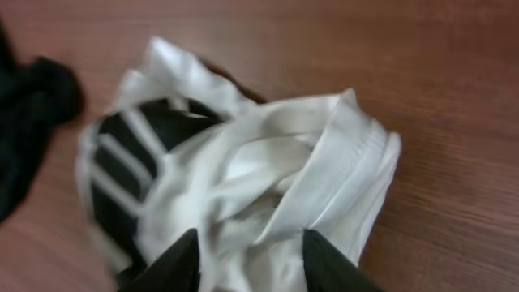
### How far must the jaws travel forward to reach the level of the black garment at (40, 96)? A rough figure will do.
Around 8 inches forward.

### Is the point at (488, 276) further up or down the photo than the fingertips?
The point at (488, 276) is further down in the photo.

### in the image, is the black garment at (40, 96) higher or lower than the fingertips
In the image, the black garment at (40, 96) appears higher than the fingertips.

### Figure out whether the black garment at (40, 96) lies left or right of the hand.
Left for the black garment at (40, 96).

